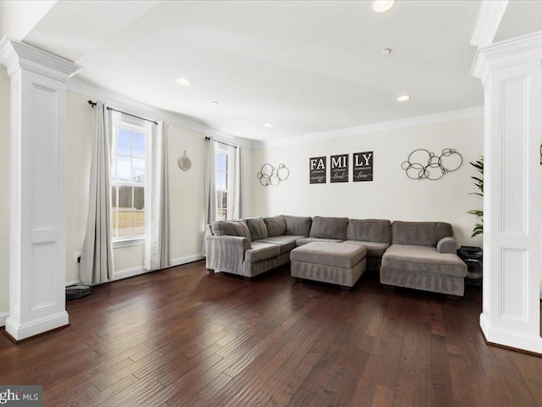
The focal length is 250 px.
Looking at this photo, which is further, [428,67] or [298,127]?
[298,127]

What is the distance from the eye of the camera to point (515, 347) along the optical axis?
1.86 meters

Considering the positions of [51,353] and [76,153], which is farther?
[76,153]

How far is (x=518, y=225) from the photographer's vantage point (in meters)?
1.87

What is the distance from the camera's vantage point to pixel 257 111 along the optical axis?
13.6 feet

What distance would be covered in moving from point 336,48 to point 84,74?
118 inches

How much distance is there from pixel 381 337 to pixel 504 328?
0.96m

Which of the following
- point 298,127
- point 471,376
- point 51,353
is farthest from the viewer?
point 298,127

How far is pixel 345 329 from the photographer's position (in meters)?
2.26

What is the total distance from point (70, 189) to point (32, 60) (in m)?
1.62

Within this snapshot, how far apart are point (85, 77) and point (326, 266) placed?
3938mm

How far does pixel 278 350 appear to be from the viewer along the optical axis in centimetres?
195

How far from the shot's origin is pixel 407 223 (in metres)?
4.21

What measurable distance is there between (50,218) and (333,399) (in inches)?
108

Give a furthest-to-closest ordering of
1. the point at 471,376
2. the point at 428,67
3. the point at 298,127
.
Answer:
the point at 298,127 > the point at 428,67 > the point at 471,376

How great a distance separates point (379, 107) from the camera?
3.86 meters

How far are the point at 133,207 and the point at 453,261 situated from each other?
15.3 feet

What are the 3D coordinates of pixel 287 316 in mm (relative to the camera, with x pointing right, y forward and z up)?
(173, 2530, -1168)

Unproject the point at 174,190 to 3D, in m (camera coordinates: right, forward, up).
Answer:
(-1.74, 4.55, 0.24)

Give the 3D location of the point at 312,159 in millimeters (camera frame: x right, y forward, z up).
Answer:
(954, 5483, 983)

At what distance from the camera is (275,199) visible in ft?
19.8

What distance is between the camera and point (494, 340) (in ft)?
6.35

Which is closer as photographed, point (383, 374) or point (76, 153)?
point (383, 374)
